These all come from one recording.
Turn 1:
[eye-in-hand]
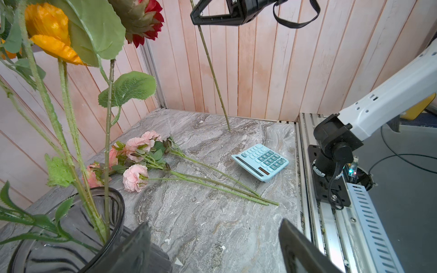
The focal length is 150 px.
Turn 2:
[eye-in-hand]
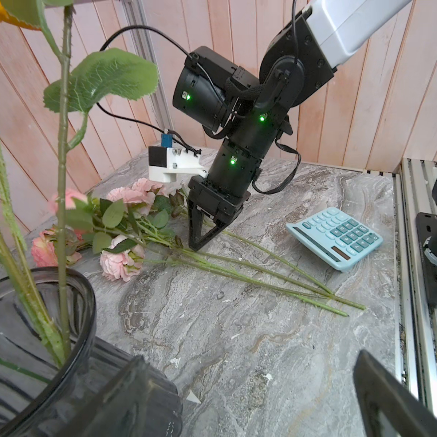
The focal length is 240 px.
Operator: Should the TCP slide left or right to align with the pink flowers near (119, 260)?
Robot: left
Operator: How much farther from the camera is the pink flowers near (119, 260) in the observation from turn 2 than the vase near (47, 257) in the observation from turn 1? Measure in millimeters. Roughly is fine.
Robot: 247 millimeters
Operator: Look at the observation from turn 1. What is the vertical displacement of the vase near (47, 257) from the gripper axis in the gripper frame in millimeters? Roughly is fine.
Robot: 76 millimeters down
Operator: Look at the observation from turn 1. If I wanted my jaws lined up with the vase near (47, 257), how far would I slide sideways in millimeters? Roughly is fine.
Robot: 165 millimeters to the left
